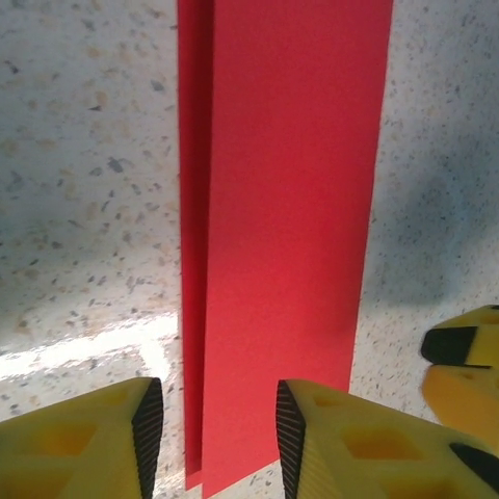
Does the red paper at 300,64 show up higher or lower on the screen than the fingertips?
In the photo, the red paper at 300,64 appears higher than the fingertips.
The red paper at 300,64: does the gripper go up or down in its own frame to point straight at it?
Move the gripper up.
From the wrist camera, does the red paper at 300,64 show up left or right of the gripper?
right
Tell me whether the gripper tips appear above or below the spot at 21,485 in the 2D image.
In the 2D image, the gripper tips are above the spot at 21,485.
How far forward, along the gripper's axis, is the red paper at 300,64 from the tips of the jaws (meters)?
About 0.094 m along the axis.
